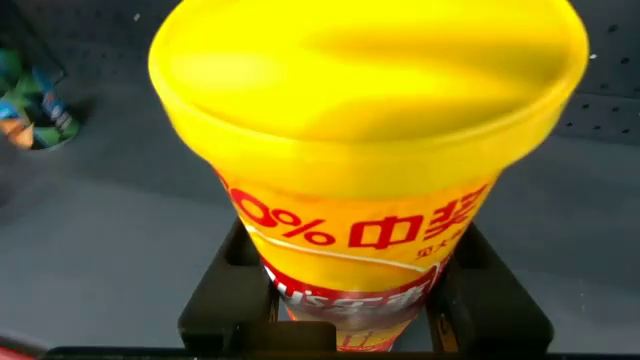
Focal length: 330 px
Need to know the nearer one: the spot at (x=148, y=260) or the spot at (x=69, y=45).
The spot at (x=148, y=260).
Need to know the nearer one: the spot at (x=98, y=57) or the spot at (x=113, y=335).
The spot at (x=113, y=335).
Need to know the nearer one: the spot at (x=603, y=222) or the spot at (x=72, y=116).
The spot at (x=603, y=222).
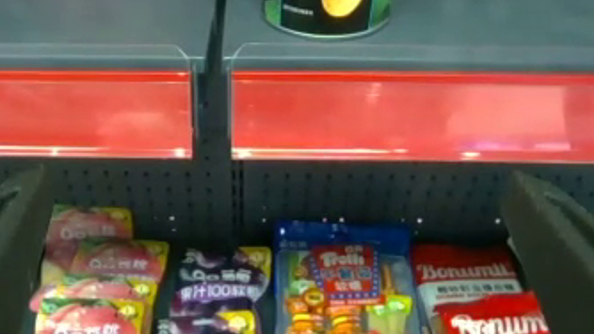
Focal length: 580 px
Need to know the nearer one: the spot at (x=104, y=119) or the spot at (x=500, y=269).
The spot at (x=104, y=119).
Need to know the nearer one: the spot at (x=109, y=308) or the spot at (x=541, y=100).
The spot at (x=541, y=100).
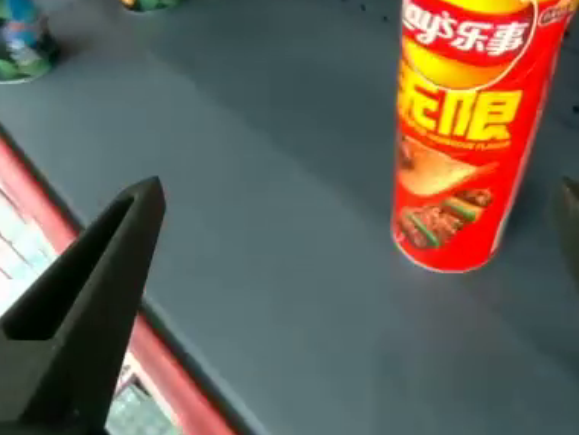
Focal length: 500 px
Need to know the nearer one: the spot at (x=89, y=45) or the spot at (x=421, y=147).
The spot at (x=421, y=147).
Need to know the nearer one: the spot at (x=255, y=350) or the spot at (x=549, y=130).
The spot at (x=255, y=350).
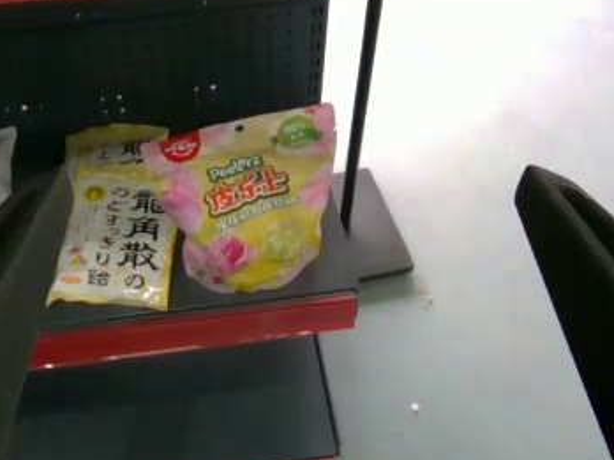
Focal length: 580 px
Need to know the nearer one: the spot at (x=292, y=383) or the spot at (x=337, y=335).
The spot at (x=292, y=383).
Need to know the nearer one: the spot at (x=491, y=254) or the spot at (x=417, y=441).
The spot at (x=417, y=441).
